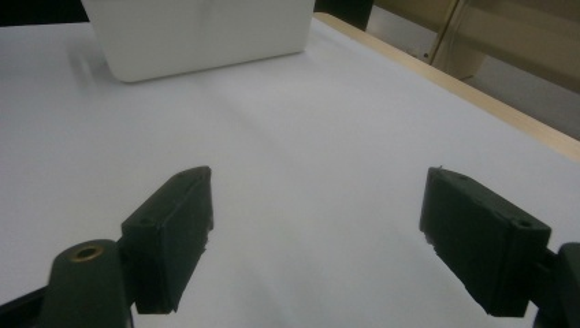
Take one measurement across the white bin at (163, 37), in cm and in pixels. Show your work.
Physical size ~ 25.2 cm
Edge pixels: (99, 41), (305, 41)
Size in the image = 305 - 99 = 206 px
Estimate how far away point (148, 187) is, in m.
0.230
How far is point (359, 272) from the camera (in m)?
0.194
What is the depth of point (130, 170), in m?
0.241
